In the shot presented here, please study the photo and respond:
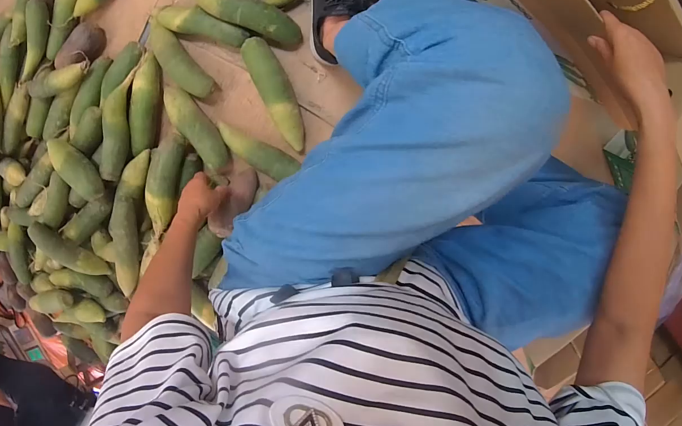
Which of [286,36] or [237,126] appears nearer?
[286,36]

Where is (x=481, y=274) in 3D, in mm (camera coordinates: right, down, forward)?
(171, 71, 390)

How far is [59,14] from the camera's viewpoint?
1.497 ft

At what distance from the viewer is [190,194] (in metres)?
0.521

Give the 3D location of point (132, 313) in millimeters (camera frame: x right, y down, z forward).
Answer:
(-214, 106, 304)

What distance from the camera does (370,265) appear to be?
30.6 centimetres

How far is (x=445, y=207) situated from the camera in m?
0.223

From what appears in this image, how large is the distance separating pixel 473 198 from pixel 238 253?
10.12 inches

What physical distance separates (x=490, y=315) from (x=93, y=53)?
0.847 meters

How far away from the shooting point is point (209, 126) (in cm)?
60.8

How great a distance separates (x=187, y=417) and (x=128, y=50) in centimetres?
65.8

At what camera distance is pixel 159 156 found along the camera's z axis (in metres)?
0.571

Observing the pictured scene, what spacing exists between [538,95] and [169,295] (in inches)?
15.37

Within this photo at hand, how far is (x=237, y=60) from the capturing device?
58.6 cm

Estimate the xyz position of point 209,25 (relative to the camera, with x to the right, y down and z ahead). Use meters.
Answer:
(-0.215, -0.331, 0.511)

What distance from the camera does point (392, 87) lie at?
0.223m

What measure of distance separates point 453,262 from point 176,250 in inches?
13.77

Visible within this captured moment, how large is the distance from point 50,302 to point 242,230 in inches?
23.81

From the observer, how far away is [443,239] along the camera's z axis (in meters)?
0.450
